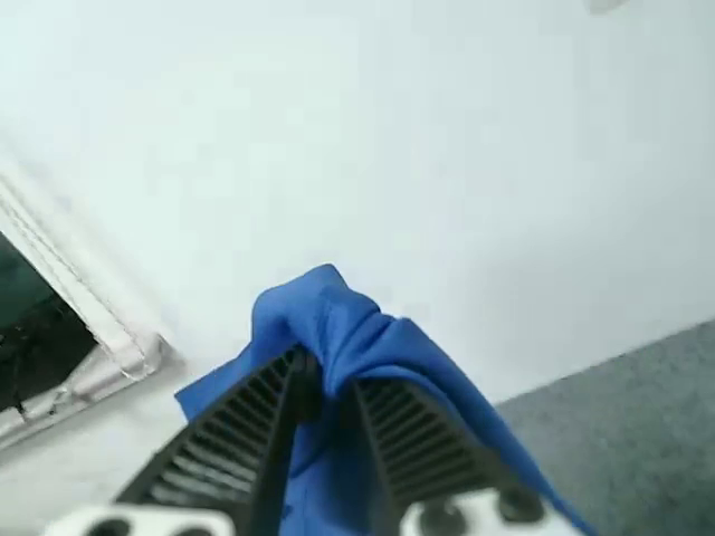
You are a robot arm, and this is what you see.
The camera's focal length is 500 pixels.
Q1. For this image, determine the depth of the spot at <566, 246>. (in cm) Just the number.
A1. 51.5

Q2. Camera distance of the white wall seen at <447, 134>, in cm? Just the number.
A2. 47.2

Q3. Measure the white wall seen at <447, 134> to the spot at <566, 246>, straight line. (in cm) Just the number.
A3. 17.0

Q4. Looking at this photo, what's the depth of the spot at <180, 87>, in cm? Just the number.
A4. 46.5

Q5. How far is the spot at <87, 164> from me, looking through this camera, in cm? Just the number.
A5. 49.5

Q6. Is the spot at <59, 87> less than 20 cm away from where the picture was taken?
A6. No

